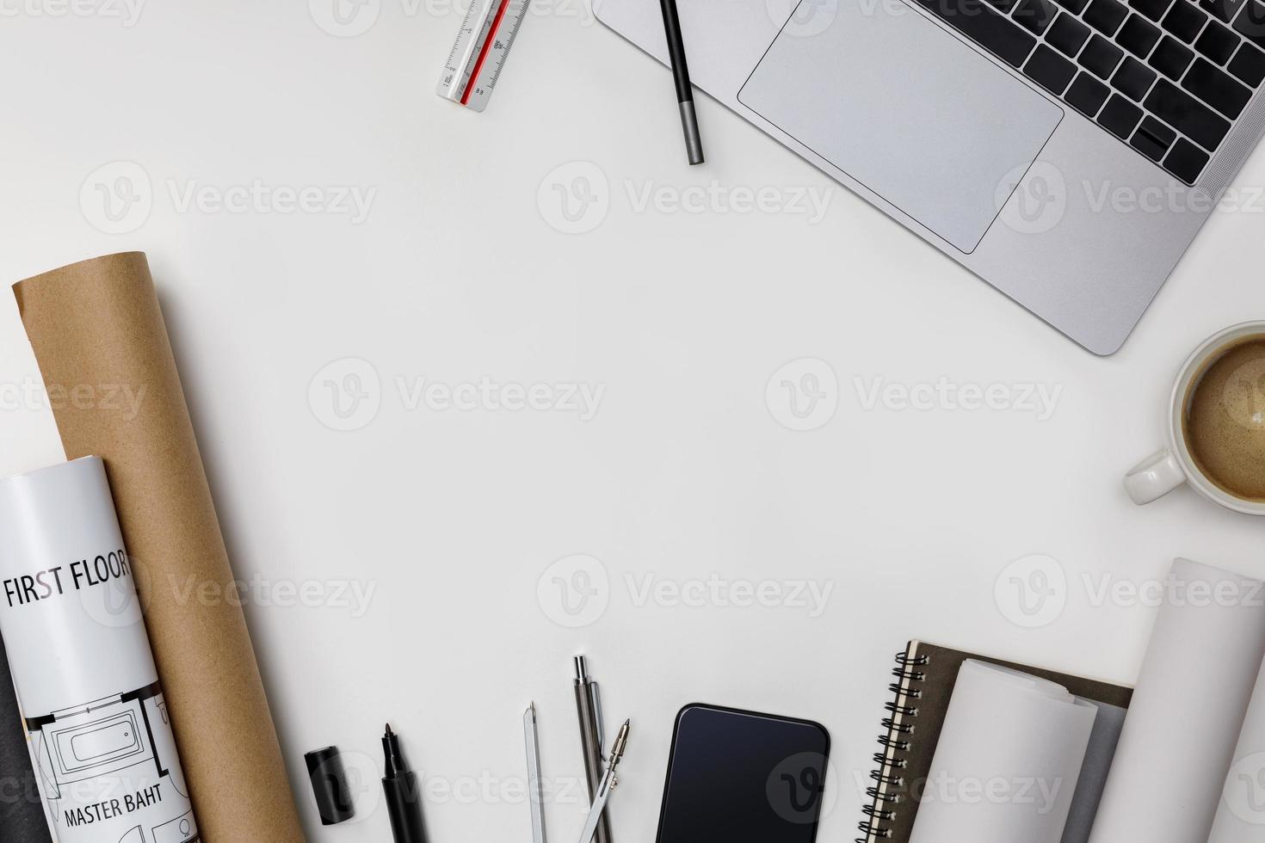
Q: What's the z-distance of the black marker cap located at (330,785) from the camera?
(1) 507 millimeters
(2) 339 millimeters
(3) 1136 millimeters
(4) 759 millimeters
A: (1)
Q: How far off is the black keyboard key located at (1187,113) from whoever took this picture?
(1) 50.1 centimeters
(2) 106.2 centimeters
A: (1)
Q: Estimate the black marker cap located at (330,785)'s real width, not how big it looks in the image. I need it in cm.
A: 1.6 centimeters
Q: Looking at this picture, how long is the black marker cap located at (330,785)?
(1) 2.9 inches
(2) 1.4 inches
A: (2)
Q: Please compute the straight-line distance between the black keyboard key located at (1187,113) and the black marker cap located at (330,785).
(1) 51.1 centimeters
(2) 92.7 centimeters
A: (1)
